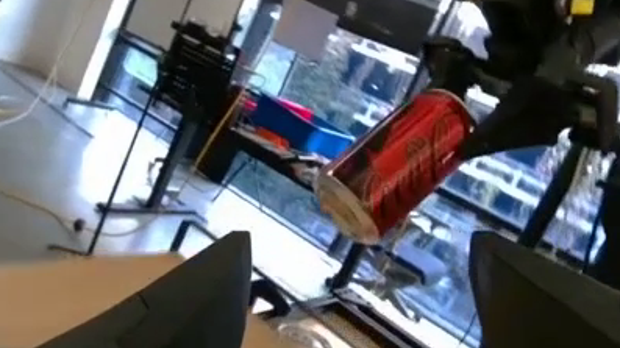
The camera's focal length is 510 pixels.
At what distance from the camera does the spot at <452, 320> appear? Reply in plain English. It's about 342 cm away.
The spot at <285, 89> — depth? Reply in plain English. Maybe 400 cm.
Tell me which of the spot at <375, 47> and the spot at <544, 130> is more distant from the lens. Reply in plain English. I think the spot at <375, 47>.
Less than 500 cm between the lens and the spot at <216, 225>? yes
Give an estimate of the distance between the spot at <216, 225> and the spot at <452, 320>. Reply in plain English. Looks like 173 cm.
